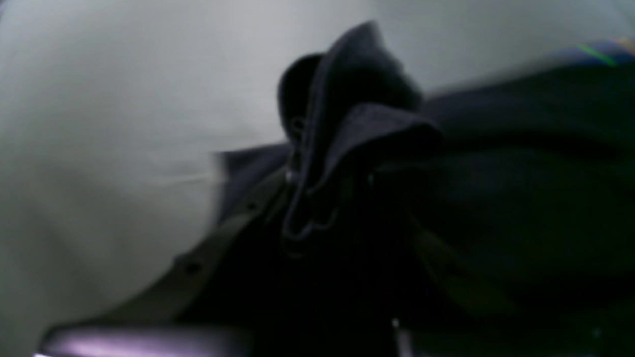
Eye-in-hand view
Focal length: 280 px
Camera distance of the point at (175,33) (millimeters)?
roughly 277 millimeters

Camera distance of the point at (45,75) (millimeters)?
roughly 314 millimeters

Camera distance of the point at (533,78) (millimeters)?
roughly 174 millimeters

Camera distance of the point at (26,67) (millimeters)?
roughly 326 millimeters

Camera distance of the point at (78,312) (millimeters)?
roughly 222 millimeters

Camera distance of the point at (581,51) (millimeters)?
roughly 173 millimeters

